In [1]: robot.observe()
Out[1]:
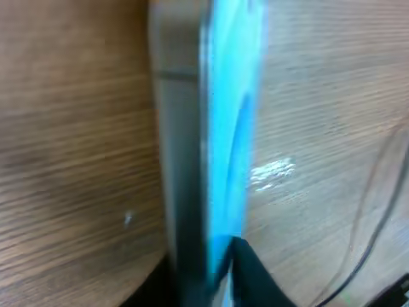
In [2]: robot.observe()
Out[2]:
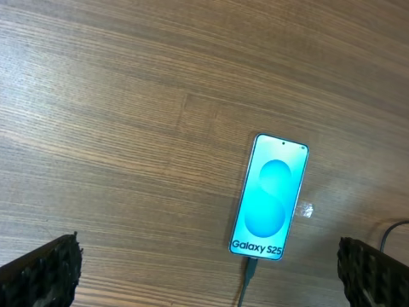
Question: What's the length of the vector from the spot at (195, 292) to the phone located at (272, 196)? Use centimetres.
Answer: about 14.5 centimetres

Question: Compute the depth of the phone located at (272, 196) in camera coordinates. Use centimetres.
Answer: about 32.7 centimetres

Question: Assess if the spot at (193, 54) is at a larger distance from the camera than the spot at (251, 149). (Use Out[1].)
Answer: no

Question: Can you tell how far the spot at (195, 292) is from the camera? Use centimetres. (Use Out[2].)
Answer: about 32.7 centimetres

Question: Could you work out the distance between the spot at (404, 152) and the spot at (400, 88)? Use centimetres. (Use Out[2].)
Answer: about 8.7 centimetres

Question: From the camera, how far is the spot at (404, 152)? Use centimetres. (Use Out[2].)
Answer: about 36.6 centimetres

